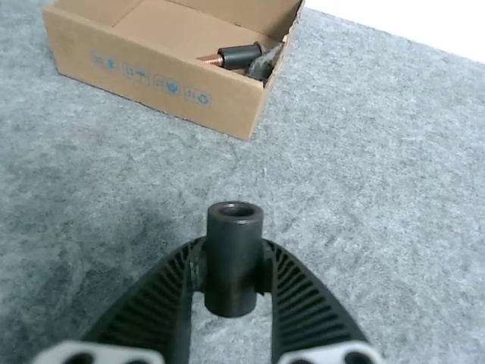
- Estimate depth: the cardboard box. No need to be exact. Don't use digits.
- Eight inches.
